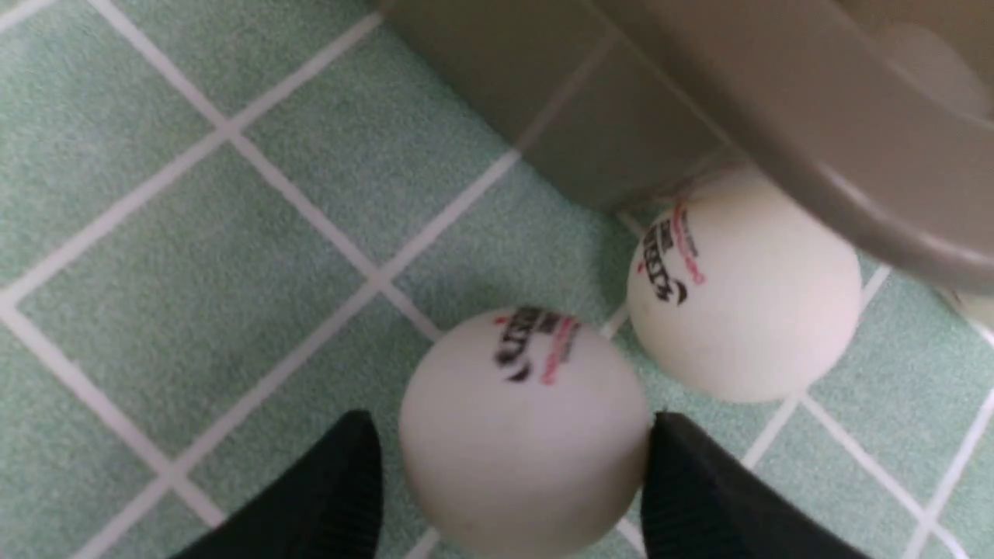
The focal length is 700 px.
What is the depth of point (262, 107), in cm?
13.9
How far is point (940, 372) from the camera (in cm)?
16.5
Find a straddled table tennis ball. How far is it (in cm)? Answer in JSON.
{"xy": [526, 418], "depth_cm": 9.7}
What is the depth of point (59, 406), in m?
0.117
